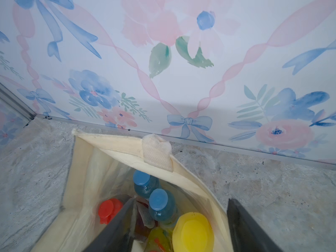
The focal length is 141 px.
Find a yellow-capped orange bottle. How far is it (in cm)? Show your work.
Pixel: (193, 231)
Edge pixels: (172, 231), (213, 231)
Span in pixels = 213 - 172 = 41 px
Actual span ≈ 4.6 cm
Depth = focal length * actual span / span in pixels = 141 * 4.6 / 41 = 15.8 cm
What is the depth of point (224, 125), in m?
0.433
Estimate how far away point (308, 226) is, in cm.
34.0
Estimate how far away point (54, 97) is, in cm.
50.0
